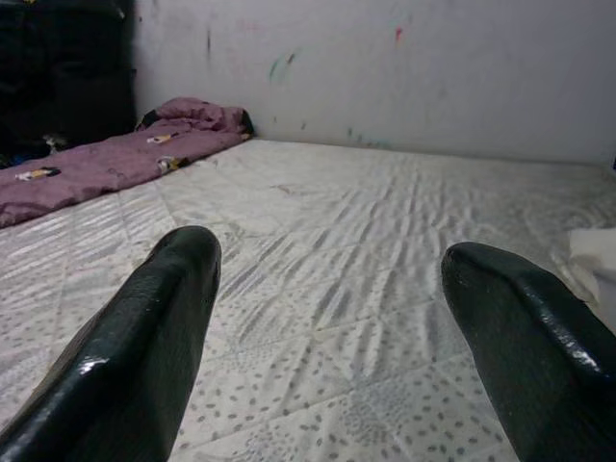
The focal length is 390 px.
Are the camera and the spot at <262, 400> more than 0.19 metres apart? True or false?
True
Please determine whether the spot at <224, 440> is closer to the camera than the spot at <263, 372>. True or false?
True
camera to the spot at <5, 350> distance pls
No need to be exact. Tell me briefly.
The spot at <5, 350> sits 0.45 metres from the camera.
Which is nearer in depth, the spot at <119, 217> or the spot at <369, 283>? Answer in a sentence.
Of the two, the spot at <119, 217> and the spot at <369, 283>, the one nearest the camera is the spot at <369, 283>.
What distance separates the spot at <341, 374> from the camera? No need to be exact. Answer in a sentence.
From the viewpoint of this photo, the spot at <341, 374> is 0.42 metres away.
